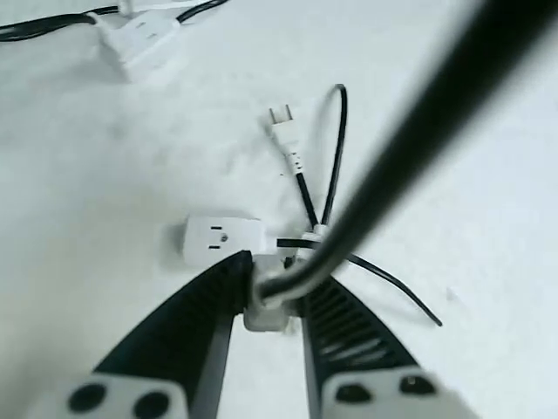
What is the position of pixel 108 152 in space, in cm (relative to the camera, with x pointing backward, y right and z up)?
(-26.9, -11.2, 3.5)

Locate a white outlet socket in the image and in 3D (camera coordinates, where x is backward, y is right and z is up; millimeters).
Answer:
(222,240), at (-257, -33, -24)

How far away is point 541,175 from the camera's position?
0.311 m

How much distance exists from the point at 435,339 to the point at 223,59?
25.0cm

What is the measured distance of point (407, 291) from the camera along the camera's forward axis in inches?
10.15

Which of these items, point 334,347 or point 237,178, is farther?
point 237,178

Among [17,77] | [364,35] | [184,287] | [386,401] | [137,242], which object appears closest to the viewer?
[386,401]

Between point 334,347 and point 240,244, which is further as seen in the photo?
point 240,244

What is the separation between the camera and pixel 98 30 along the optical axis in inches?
11.97

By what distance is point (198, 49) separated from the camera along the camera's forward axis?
12.17 inches

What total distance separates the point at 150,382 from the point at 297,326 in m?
0.180

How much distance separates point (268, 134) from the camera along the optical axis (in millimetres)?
291

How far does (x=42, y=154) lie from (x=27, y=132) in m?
0.021

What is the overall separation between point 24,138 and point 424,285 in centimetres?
28.4

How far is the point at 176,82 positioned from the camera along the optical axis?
29.6 centimetres

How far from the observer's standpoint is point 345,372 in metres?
0.082

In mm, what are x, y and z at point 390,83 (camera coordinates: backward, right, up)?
(-323, 94, 98)

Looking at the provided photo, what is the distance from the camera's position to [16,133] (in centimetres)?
26.5
